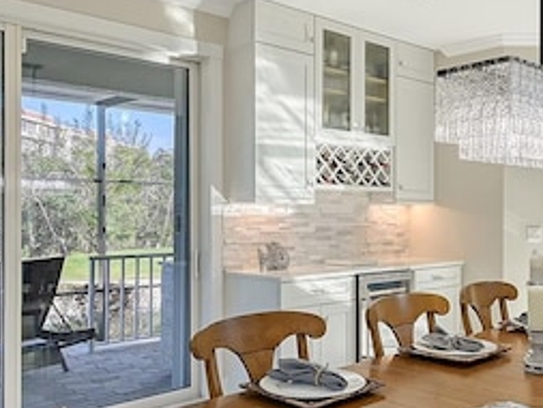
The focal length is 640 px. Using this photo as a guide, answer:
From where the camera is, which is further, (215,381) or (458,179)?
(458,179)

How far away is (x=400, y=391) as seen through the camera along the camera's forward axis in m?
2.02

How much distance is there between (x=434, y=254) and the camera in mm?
5375

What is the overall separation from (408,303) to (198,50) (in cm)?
236

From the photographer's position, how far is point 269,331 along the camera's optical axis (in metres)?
2.36

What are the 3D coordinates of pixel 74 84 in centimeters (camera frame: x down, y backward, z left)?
(-71, -402, 113)

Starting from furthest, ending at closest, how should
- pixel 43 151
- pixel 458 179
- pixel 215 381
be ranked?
pixel 458 179, pixel 43 151, pixel 215 381

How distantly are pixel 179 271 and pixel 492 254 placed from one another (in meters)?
2.41

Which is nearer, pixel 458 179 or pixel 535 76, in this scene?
pixel 535 76

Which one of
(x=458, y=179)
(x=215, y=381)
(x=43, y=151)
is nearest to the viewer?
(x=215, y=381)

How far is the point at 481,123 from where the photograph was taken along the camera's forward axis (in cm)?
234

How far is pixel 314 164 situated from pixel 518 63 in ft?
7.76

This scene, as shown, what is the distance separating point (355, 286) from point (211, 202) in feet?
3.66

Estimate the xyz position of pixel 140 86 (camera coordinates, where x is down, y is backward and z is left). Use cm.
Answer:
(-75, -427, 80)

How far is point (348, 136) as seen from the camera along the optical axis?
471 cm

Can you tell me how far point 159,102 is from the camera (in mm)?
4348

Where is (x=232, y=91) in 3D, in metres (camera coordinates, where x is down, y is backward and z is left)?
(-0.75, -4.36, 0.23)

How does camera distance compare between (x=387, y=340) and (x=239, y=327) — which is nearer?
(x=239, y=327)

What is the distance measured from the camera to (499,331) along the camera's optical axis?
9.53 ft

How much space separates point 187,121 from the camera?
446cm

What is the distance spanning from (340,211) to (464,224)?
3.44 ft

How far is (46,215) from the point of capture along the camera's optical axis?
3918mm

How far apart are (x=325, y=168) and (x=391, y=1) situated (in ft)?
4.12
